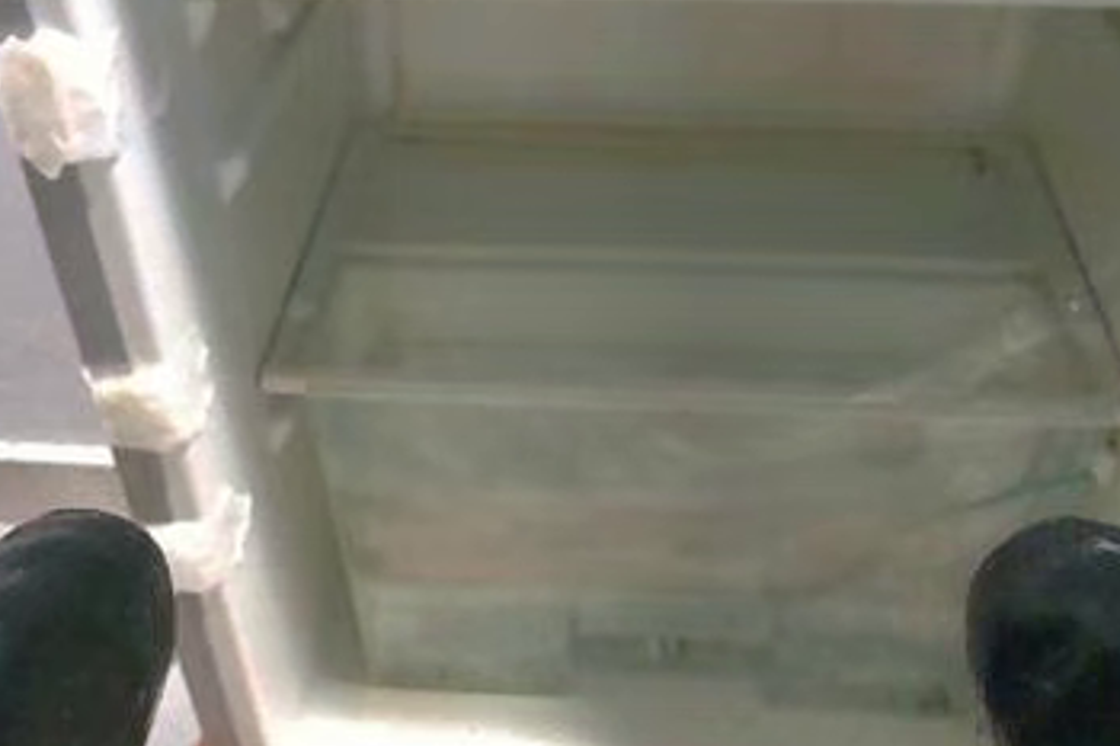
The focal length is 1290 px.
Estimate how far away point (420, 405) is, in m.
0.58
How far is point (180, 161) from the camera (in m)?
0.46
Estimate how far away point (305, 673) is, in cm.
67.6
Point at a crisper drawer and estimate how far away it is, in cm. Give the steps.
Pixel: (891, 382)
Endpoints: (307, 412), (1114, 430)
Span in pixels = √((1114 - 307)² + (430 - 412)²) = 807 px
Physical span ≈ 35.3 cm
Depth = focal length · physical span / span in pixels = 1290 · 35.3 / 807 = 56.4 cm
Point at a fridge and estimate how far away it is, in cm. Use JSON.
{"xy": [536, 469], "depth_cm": 60.3}
